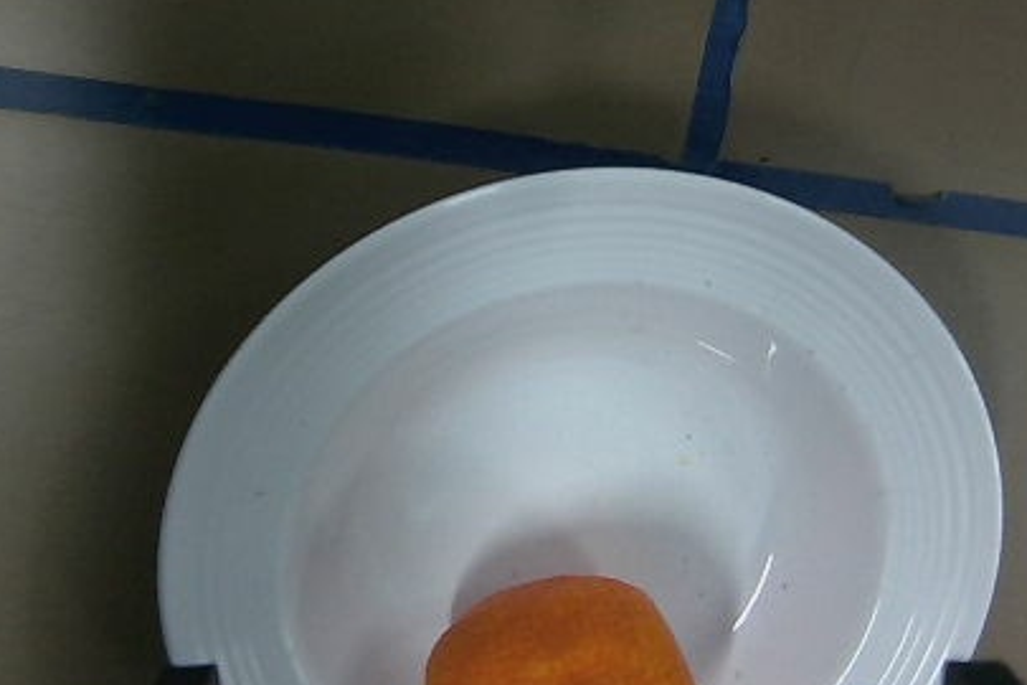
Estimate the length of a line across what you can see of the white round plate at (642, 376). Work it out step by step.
Real size ~ 24.3 cm
Edge pixels: (163, 522), (1000, 522)
Size in the image = 1000 - 163 = 837 px
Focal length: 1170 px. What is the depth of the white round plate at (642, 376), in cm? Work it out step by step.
Depth = focal length * real size / size in the image = 1170 * 24.3 / 837 = 34.0 cm
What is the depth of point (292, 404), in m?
0.307
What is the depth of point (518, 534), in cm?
35.7
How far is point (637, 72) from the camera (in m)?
0.338
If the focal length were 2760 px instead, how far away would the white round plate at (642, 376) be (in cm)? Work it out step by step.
Depth = focal length * real size / size in the image = 2760 * 24.3 / 837 = 80.1 cm
